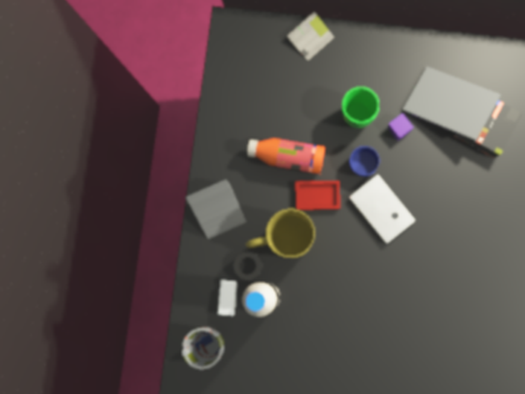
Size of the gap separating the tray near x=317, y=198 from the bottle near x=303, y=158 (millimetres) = 14
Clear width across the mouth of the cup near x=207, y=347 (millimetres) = 62
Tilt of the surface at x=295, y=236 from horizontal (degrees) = 0
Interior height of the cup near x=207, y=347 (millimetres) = 68
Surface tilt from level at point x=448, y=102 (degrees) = 17
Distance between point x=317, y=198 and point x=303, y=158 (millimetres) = 83
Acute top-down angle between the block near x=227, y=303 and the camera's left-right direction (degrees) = 85
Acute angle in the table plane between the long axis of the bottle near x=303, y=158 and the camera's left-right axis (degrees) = 11
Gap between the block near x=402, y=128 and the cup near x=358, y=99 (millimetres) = 30
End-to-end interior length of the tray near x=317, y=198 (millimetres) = 71
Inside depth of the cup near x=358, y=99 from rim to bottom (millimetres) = 62
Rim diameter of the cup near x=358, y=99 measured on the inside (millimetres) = 61
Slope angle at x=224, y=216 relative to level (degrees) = 31
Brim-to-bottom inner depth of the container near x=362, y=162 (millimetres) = 29
